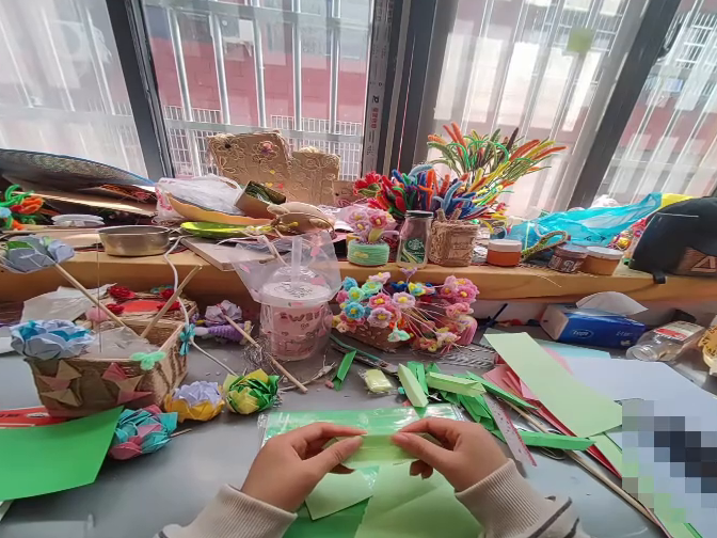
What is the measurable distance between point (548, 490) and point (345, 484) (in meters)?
0.195

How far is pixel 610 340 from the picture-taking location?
0.574 metres

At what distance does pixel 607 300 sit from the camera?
1.914ft

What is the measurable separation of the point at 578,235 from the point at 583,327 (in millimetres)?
253

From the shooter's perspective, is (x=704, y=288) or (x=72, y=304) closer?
(x=72, y=304)

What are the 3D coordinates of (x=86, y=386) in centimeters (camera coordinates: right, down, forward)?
(-26.0, 15.2, 32.8)

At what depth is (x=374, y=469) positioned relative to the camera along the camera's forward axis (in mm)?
282

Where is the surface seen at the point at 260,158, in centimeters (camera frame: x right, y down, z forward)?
(-29.0, -43.2, 109.2)

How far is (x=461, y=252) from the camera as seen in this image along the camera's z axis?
23.56 inches

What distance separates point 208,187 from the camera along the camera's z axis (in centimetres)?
78.5

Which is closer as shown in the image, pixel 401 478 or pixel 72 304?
pixel 401 478

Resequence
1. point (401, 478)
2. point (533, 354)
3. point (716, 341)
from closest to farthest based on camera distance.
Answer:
point (401, 478)
point (533, 354)
point (716, 341)

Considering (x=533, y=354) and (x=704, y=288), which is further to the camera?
(x=704, y=288)

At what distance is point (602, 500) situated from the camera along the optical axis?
0.263 m

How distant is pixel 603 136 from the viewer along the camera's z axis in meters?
1.119

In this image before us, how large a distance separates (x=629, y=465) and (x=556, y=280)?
0.377 metres

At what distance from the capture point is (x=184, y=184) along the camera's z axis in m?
0.756

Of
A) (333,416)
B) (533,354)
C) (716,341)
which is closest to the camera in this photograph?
(333,416)

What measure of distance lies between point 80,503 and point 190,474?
0.247 ft

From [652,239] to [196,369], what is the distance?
0.873 metres

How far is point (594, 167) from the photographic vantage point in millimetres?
1150

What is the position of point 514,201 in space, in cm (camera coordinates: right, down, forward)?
(52.2, -29.1, 113.0)

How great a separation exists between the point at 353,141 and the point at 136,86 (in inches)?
22.77
